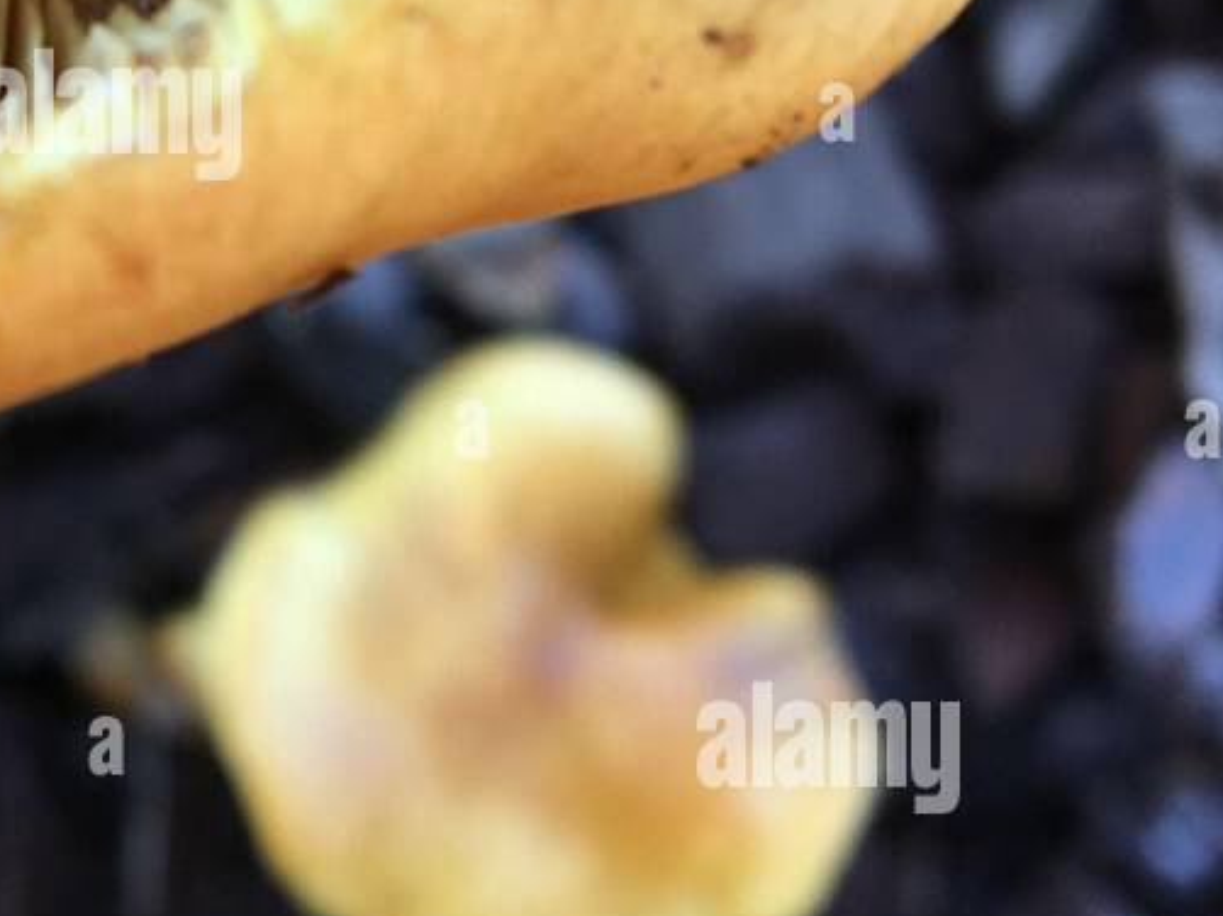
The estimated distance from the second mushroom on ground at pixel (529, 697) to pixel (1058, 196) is 68 mm.
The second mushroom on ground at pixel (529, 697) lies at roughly 275 mm from the camera.
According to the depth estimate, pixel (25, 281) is 127 mm from the camera.
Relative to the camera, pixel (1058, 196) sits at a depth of 303 mm.
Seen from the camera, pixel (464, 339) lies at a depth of 293 mm.
